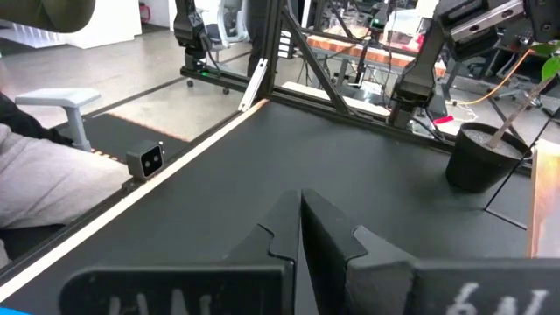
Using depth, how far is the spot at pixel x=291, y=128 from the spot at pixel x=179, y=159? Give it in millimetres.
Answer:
283
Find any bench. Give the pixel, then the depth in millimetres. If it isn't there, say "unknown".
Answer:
x=289, y=166, 555 millimeters
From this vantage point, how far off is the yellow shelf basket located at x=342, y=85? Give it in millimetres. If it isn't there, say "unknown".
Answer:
unknown
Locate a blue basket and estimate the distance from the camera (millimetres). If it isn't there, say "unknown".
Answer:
unknown
